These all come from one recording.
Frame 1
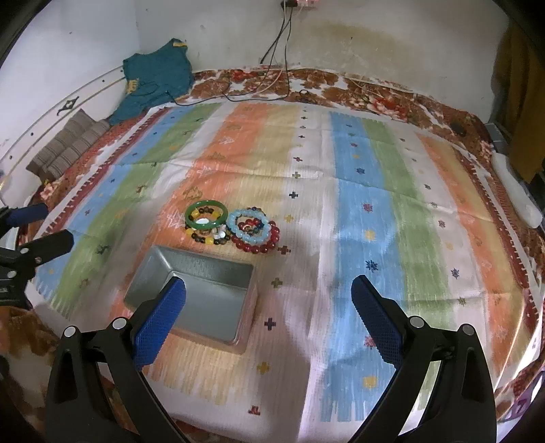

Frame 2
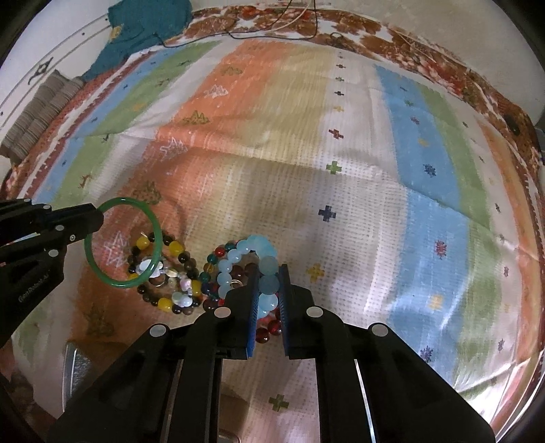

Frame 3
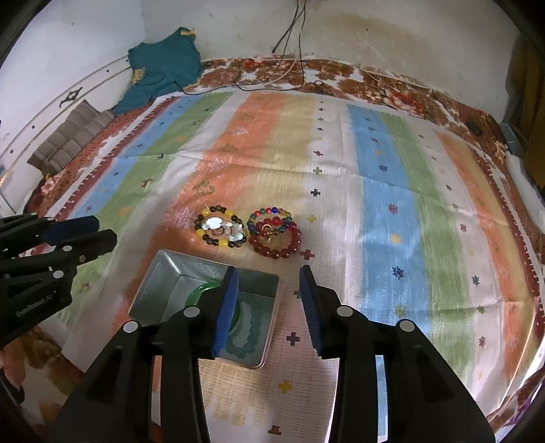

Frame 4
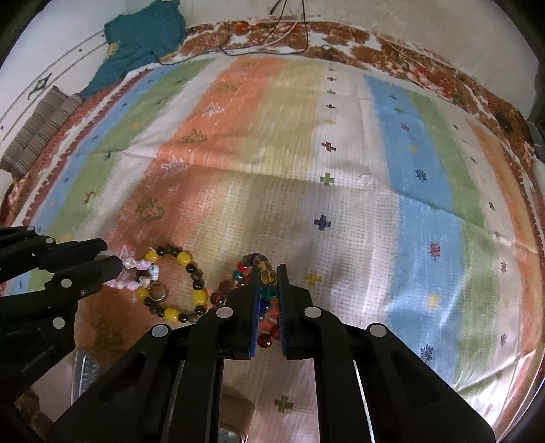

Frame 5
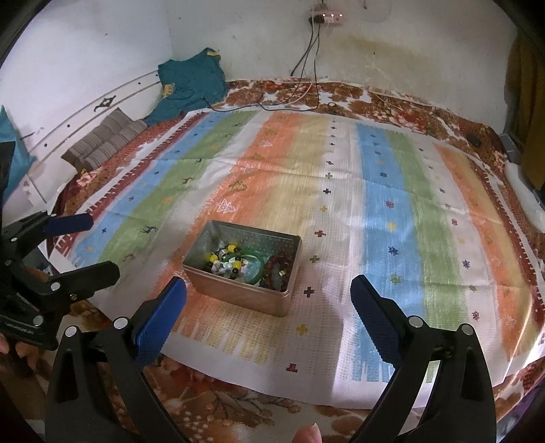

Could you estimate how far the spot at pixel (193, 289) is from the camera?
292 millimeters
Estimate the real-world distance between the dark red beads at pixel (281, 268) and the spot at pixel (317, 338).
113 millimeters
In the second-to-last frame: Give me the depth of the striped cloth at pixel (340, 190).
219 millimeters
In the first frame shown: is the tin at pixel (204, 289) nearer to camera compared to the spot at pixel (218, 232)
yes
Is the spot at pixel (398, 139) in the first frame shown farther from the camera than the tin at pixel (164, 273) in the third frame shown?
yes
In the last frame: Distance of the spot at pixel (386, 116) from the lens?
725 millimeters
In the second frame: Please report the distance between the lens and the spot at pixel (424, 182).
209 millimeters
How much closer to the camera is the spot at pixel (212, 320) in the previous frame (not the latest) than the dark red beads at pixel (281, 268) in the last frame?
226 millimeters
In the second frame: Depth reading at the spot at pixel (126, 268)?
167 millimeters
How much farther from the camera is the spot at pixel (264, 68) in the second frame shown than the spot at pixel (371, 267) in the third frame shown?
43 millimeters
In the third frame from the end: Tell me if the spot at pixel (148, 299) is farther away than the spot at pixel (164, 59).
no
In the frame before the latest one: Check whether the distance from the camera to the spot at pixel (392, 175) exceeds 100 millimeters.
yes
